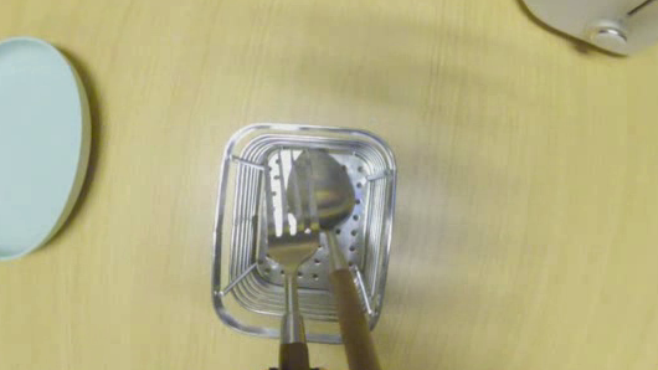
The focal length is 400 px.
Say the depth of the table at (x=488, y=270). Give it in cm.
The table at (x=488, y=270) lies at roughly 25.5 centimetres from the camera.

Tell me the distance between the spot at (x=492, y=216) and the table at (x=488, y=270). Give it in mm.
The table at (x=488, y=270) lies at a distance from the spot at (x=492, y=216) of about 42 millimetres.

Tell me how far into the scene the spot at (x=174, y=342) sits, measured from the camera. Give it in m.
The spot at (x=174, y=342) lies at roughly 0.257 metres from the camera.

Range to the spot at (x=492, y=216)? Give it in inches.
The camera is separated from the spot at (x=492, y=216) by 10.1 inches.

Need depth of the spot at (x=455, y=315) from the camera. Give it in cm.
Relative to the camera, the spot at (x=455, y=315) sits at a depth of 25.4 centimetres.

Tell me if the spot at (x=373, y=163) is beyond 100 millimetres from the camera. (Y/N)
Y

